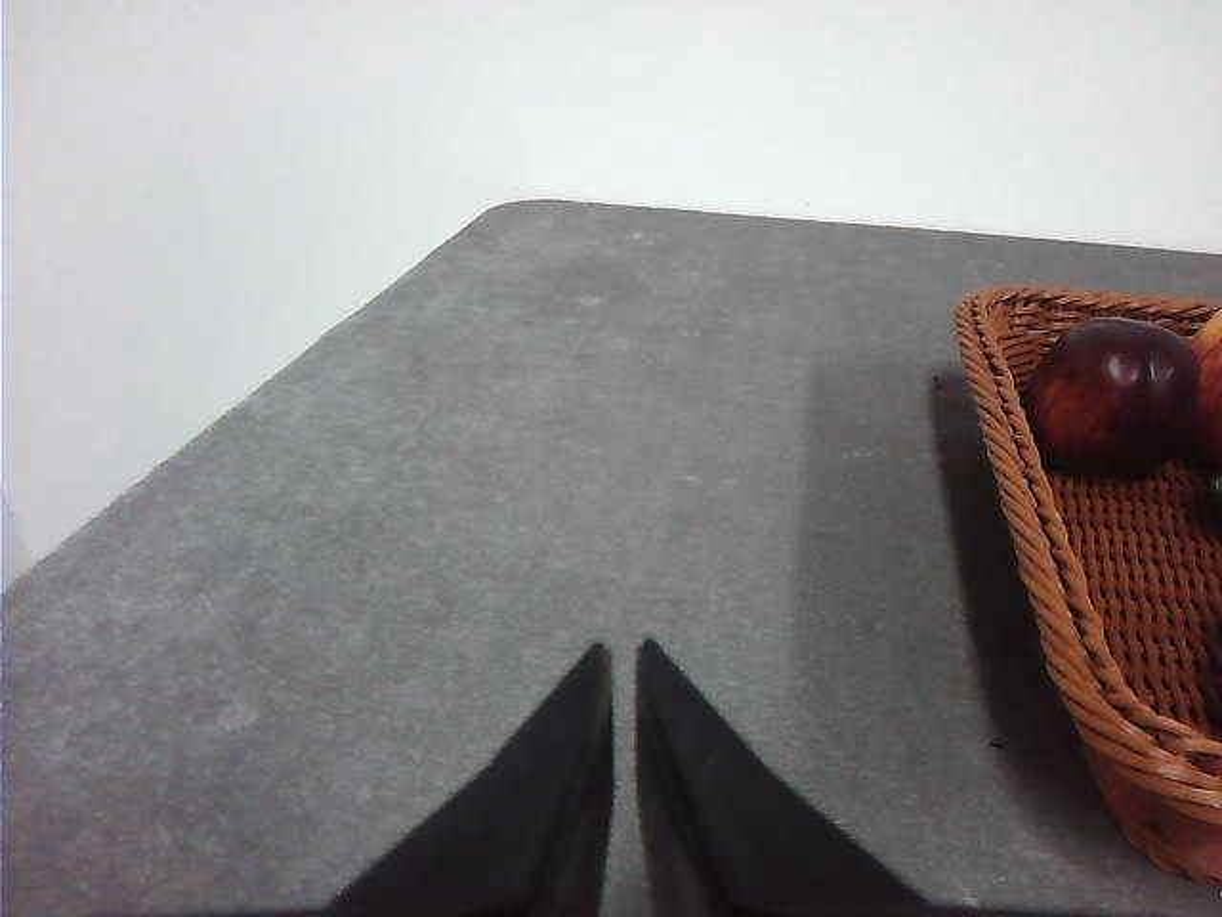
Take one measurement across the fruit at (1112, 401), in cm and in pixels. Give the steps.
Real size ≈ 6.2 cm
Endpoints: (1112, 318), (1112, 472)
Apparent size = 472 − 318 = 154 px
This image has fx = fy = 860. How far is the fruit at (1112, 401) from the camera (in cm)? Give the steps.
Depth = focal length × real size / apparent size = 860 × 6.2 / 154 = 34.6 cm
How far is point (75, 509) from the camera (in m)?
0.917
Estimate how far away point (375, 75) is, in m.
0.718
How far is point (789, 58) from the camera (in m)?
0.659
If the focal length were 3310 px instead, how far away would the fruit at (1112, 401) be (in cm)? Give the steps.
Depth = focal length × real size / apparent size = 3310 × 6.2 / 154 = 133.3 cm
